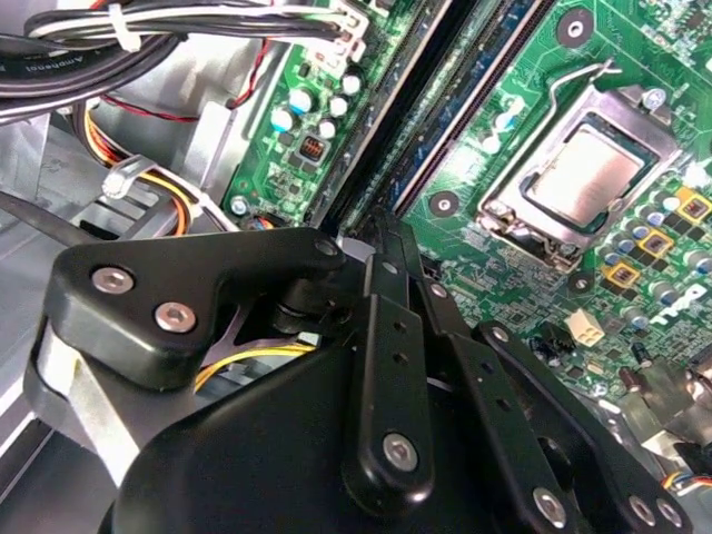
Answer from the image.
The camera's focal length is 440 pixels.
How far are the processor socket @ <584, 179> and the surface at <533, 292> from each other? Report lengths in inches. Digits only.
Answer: 2.3
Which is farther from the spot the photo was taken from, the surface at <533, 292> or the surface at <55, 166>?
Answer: surface at <533, 292>
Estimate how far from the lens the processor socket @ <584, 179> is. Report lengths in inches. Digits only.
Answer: 6.5
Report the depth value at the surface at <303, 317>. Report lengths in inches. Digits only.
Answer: 4.4
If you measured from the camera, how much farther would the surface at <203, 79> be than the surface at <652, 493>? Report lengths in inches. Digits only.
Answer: 3.4
